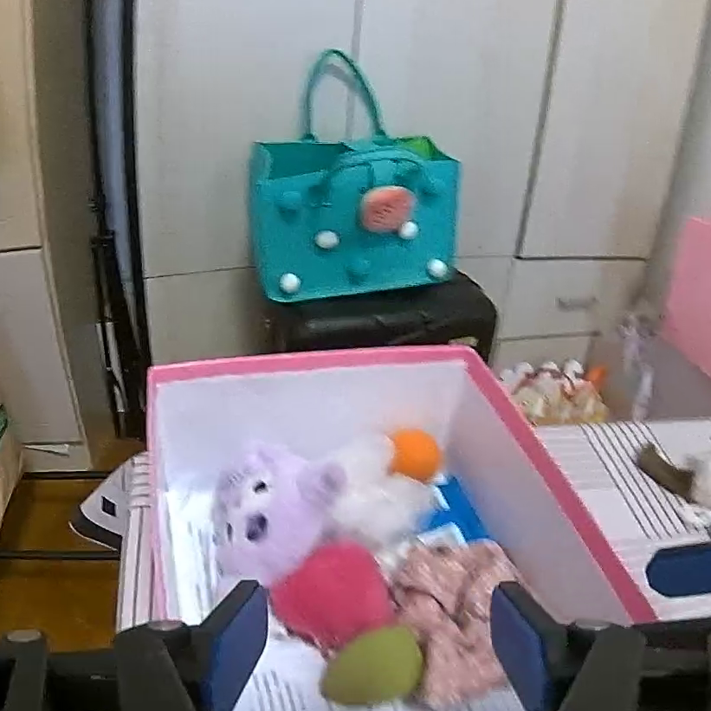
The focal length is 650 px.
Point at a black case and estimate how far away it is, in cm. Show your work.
Pixel: (381, 318)
Edge pixels: (265, 308), (497, 316)
Size in pixels = √((497 - 265)² + (316 - 308)²) = 232 px
True size ≈ 36.5 cm
Distance from the camera = focal length · true size / size in pixels = 650 · 36.5 / 232 = 102.3 cm
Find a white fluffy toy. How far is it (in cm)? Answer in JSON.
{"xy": [381, 487], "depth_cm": 38.1}
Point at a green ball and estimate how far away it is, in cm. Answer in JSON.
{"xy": [374, 666], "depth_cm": 31.4}
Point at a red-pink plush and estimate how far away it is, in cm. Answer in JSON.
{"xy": [333, 595], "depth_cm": 33.0}
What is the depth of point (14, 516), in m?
1.202
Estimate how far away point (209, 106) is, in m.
0.855
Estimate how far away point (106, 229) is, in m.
1.141
